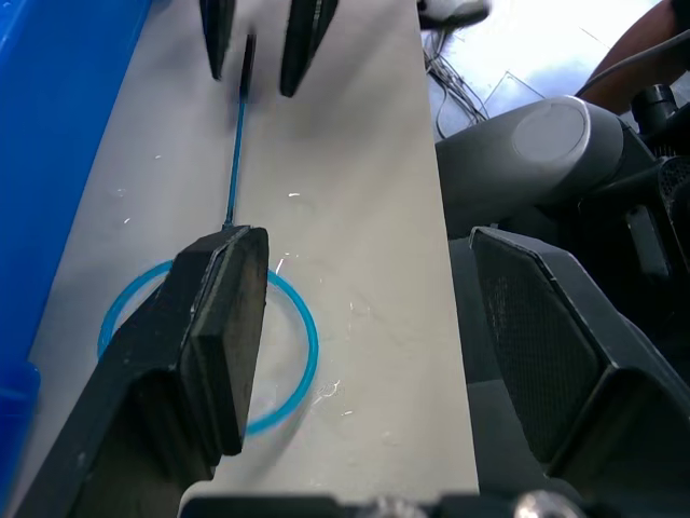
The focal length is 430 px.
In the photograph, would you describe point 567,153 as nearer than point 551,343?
No

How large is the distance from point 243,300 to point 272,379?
7.5 cm

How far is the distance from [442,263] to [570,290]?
0.108 m

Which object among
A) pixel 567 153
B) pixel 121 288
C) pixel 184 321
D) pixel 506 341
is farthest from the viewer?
pixel 567 153

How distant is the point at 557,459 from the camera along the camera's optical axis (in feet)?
0.208

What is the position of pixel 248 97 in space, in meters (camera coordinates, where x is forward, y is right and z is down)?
(0.186, -0.041, -0.070)

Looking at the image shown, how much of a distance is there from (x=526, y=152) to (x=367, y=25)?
17.1 cm

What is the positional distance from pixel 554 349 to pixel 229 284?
4.9 centimetres

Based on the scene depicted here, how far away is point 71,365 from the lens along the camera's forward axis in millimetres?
128

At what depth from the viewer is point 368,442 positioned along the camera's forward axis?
135mm

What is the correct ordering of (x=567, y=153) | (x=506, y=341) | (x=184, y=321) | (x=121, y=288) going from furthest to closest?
1. (x=567, y=153)
2. (x=121, y=288)
3. (x=506, y=341)
4. (x=184, y=321)

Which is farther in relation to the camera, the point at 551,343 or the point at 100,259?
the point at 100,259

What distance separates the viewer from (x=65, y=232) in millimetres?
140

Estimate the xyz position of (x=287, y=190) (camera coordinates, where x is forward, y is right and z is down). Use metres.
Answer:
(0.171, -0.022, -0.027)

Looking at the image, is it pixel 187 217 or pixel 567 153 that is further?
pixel 567 153

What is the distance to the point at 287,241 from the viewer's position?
0.530 ft

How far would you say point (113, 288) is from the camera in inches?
5.52

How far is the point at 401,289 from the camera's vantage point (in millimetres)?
161

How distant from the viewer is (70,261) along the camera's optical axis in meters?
0.143

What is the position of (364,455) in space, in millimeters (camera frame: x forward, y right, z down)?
(133, 7, 63)

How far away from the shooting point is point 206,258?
0.220 ft

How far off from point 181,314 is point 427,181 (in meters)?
0.146

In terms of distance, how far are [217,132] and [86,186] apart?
5.4 centimetres
